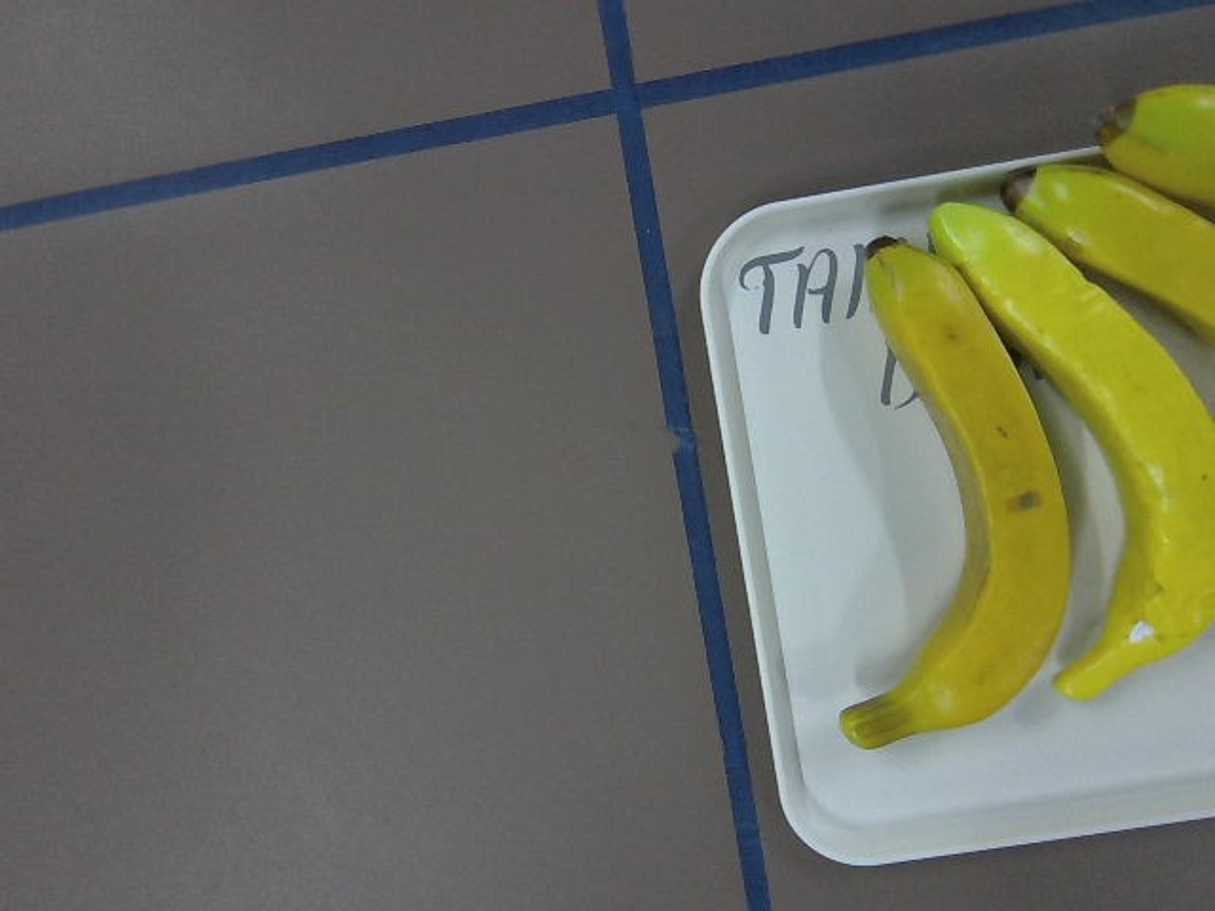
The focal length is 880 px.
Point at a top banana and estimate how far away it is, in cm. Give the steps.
Position in the image: (1158, 137)
Endpoints: (1156, 90), (1156, 186)
Span in pixels = 186 − 90 = 96 px
Physical span ≈ 3.3 cm
Distance = focal length × physical span / span in pixels = 880 × 3.3 / 96 = 30.2 cm
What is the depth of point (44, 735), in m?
0.379
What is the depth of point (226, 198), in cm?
35.6
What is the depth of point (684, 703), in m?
0.365
